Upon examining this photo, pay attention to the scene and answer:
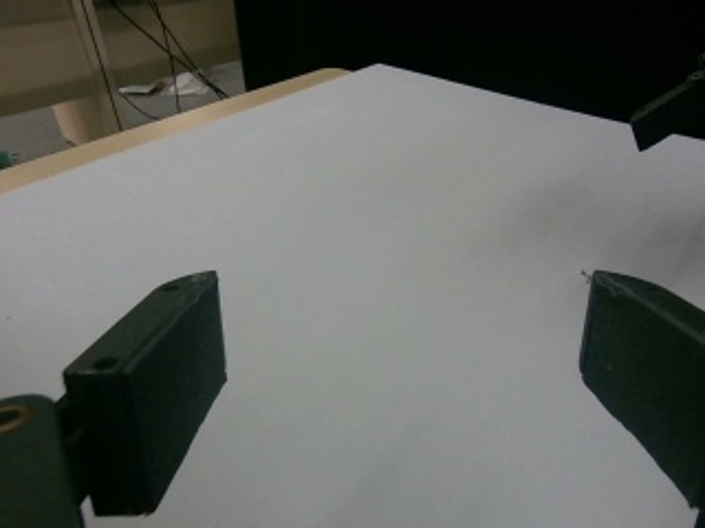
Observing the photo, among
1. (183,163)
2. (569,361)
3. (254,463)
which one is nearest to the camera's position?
(254,463)

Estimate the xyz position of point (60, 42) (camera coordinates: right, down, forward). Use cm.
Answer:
(-89.0, -67.6, 147.4)

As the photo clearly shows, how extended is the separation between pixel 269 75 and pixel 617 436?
154.1cm

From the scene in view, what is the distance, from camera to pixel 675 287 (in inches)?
12.22

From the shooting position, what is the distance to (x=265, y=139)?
0.489 meters

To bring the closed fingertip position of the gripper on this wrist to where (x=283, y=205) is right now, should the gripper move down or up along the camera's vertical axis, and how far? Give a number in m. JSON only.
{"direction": "up", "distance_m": 0.055}

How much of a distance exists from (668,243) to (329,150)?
0.987 feet

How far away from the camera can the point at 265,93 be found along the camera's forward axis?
2.159ft

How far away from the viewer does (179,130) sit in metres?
0.556

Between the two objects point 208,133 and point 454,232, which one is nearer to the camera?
point 454,232

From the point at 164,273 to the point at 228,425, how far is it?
0.437 feet

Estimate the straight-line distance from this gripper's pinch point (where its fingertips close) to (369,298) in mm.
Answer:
188

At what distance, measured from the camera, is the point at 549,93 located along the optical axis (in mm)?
986

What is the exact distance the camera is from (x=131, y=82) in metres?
1.648

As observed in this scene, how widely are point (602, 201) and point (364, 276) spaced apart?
0.738 feet

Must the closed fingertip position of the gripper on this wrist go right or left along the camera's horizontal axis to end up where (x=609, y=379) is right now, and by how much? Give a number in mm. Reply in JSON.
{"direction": "right", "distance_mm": 36}

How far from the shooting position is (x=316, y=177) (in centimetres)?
42.9

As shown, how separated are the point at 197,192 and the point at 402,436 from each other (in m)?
0.278

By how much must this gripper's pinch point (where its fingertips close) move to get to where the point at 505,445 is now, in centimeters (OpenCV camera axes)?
(5.9, 7.7, 10.7)

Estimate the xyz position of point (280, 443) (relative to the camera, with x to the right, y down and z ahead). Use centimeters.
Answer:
(-3.3, 8.3, 22.1)

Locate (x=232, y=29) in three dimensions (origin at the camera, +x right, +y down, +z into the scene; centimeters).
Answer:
(-44.2, -86.7, 177.1)

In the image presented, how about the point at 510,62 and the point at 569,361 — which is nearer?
the point at 569,361

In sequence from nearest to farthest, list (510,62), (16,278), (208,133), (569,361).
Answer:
(569,361) < (16,278) < (208,133) < (510,62)

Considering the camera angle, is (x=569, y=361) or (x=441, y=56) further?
(x=441, y=56)

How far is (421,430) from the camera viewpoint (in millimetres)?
227

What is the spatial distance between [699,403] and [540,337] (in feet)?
0.711

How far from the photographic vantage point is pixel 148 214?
0.378 m
